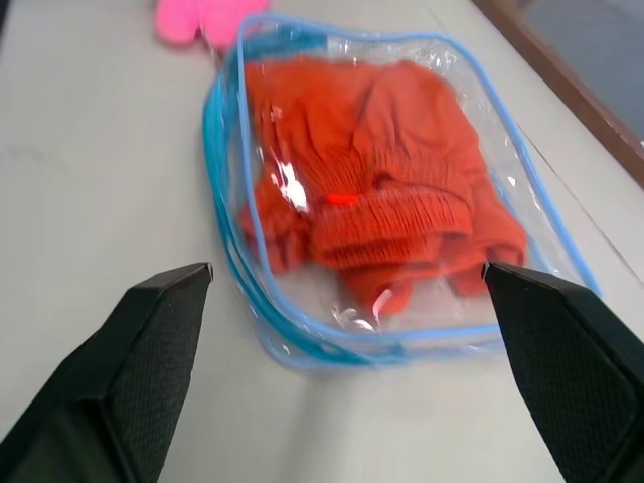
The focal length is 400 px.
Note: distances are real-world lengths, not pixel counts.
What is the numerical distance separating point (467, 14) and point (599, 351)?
0.511 metres

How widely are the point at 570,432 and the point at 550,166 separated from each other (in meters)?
0.311

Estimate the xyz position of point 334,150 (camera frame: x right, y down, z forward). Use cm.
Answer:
(1.0, -5.1, 22.3)

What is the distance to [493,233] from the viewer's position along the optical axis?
219 mm

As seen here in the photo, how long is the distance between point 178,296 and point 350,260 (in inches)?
4.84

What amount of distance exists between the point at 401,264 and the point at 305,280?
0.181 feet

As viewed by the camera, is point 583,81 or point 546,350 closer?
point 546,350

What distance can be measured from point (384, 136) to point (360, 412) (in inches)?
6.00

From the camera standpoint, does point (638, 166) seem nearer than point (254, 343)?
No

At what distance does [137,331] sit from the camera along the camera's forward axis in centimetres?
6.3

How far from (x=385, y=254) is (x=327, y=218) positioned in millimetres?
34

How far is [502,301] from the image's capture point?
0.092 meters

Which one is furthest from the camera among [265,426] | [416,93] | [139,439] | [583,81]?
[583,81]

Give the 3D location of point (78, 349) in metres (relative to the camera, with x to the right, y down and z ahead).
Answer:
(-0.037, 0.017, 0.062)

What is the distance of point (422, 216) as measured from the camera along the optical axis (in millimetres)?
195

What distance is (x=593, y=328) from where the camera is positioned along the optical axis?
0.064 meters

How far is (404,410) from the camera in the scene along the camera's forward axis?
189 mm

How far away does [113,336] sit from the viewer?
62 millimetres

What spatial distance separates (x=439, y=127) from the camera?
25.4 centimetres

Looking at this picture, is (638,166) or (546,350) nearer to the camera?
(546,350)

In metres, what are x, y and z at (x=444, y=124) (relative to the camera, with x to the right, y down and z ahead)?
(0.083, -0.076, 0.258)

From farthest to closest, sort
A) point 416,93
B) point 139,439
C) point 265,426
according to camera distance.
point 416,93
point 265,426
point 139,439

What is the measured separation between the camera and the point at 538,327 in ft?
0.253
